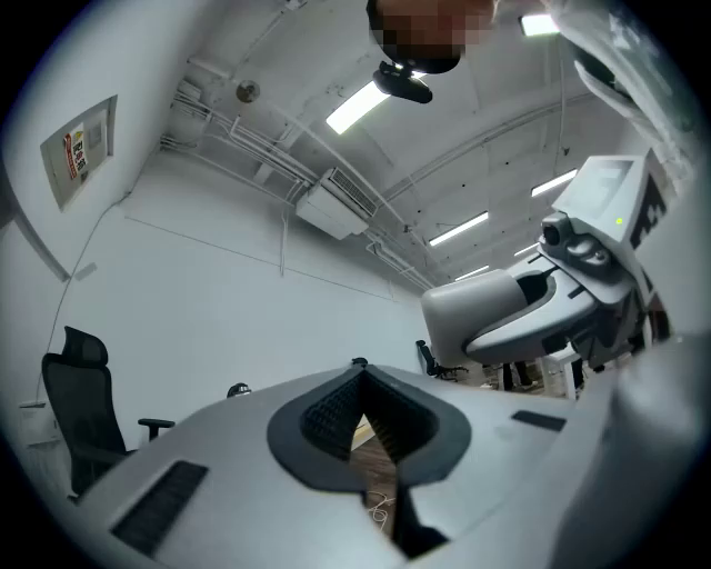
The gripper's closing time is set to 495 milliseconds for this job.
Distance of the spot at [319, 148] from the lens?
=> The camera is 1.85 m from the spot at [319, 148].
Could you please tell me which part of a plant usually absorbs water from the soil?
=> A plant's roots usually absorb water from the soil.
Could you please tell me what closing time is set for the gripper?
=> The gripper's closing time is set to 495 milliseconds.
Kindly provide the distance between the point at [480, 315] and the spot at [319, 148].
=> 2.59 m
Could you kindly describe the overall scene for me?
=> This is a view from a gripper, looking up into a room with white walls and exposed pipes along the ceiling. Long, bright lights hang overhead, and a white robotic device is on the right. Black office chairs stand in the background.
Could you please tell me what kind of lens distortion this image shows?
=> Wide-angle fisheye distortion
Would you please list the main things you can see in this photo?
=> I can see a gripper, white robotic equipment, black office chairs, an air conditioning unit, ceiling lights, pipes and a sign on the wall.
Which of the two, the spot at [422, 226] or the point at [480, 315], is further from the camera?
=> I think the spot at [422, 226].
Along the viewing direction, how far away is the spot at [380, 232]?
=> About 3.00 m.
